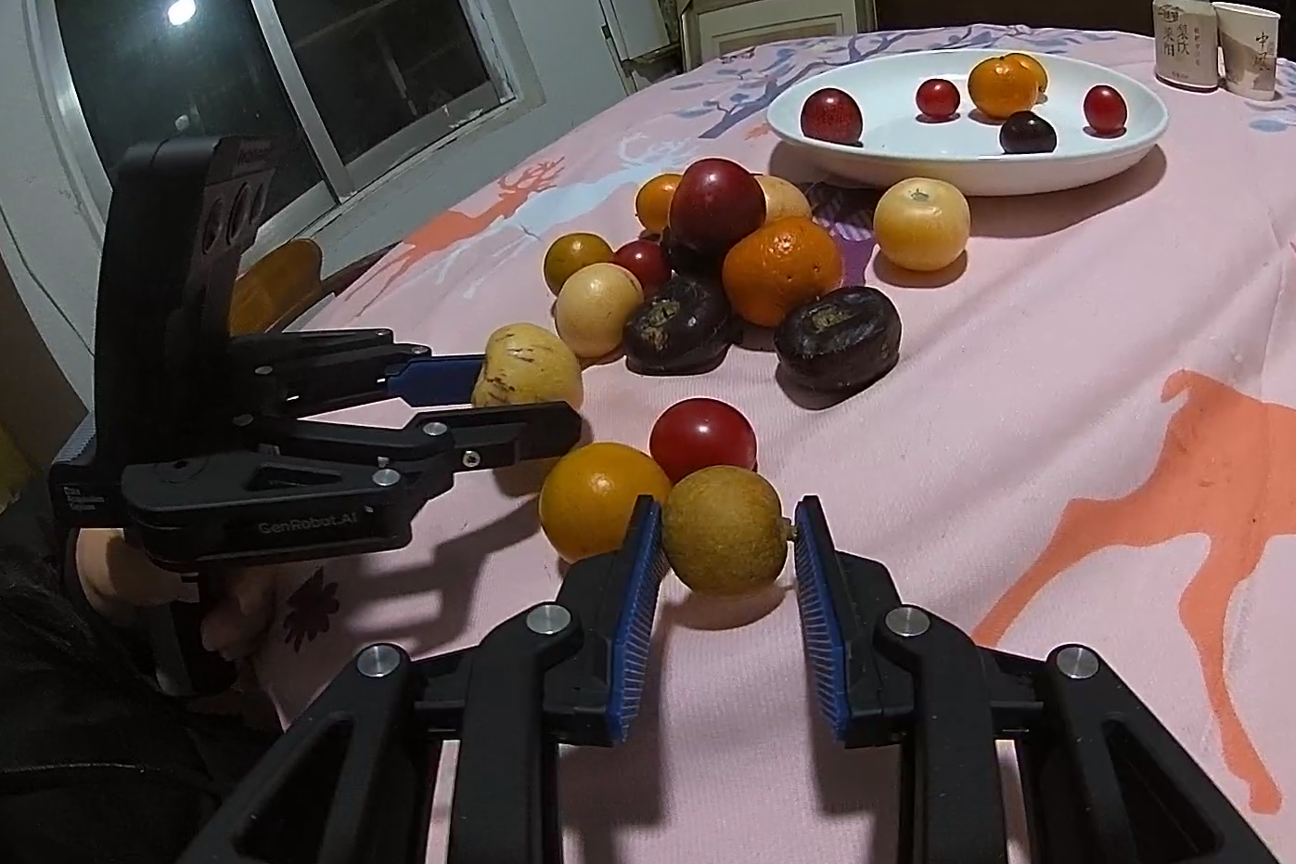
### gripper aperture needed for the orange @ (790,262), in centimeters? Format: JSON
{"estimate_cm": 4.5}

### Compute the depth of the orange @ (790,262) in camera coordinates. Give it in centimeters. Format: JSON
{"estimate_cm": 20.1}

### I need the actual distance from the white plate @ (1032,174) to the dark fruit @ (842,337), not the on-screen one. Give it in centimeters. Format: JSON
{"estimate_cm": 12.8}

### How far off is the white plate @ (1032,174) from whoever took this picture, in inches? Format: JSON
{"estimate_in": 8.4}

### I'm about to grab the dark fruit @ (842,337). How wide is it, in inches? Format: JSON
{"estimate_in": 1.6}

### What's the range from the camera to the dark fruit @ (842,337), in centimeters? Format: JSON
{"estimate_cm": 17.7}

